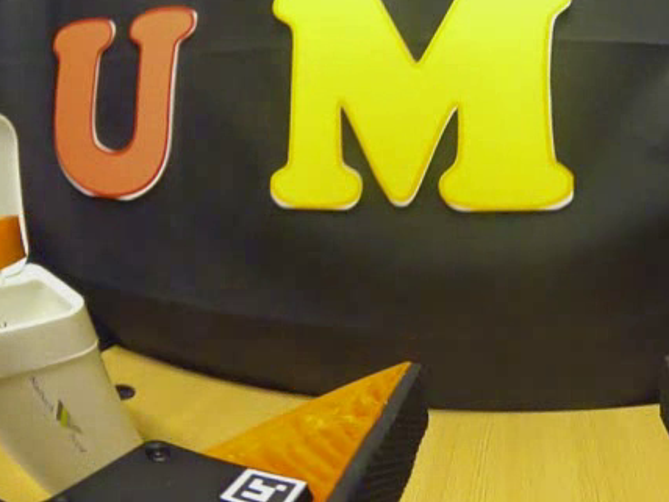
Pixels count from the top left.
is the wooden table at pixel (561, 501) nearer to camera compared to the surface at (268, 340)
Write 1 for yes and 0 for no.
1
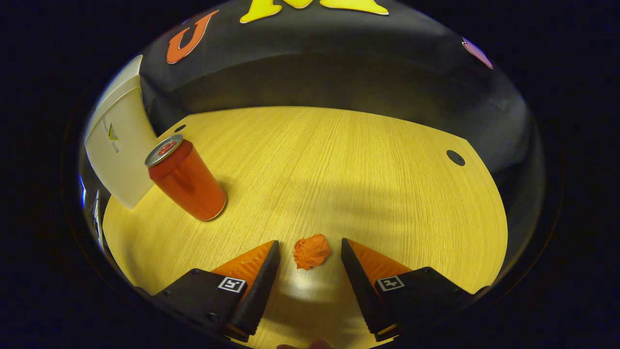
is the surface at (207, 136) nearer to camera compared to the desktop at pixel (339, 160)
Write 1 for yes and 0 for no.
0
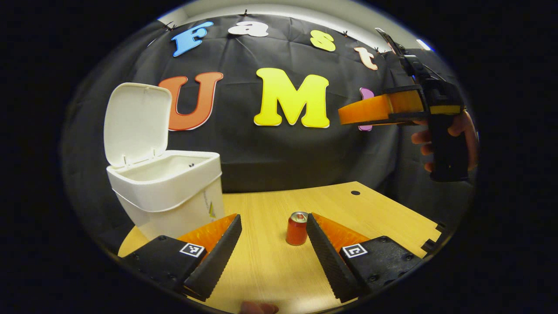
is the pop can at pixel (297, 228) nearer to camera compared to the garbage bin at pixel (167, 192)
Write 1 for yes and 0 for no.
0
